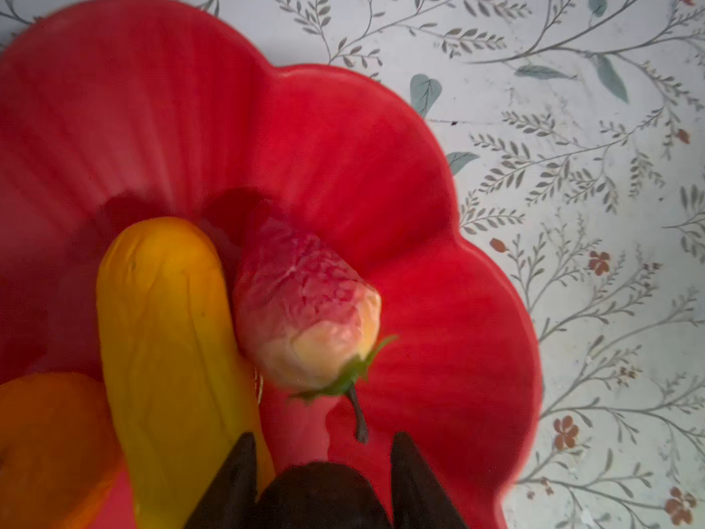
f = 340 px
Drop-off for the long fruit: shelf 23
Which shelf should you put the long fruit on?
shelf 23

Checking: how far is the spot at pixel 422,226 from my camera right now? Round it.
5 inches

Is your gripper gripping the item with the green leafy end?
no, it isn't

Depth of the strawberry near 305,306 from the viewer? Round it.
4 inches

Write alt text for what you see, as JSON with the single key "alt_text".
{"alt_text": "A red scalloped bowl holding fruit-like items in pink, yellow and orange, on a white surface with a leafy pattern"}

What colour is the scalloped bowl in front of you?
red

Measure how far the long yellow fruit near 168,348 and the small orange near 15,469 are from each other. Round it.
2 inches

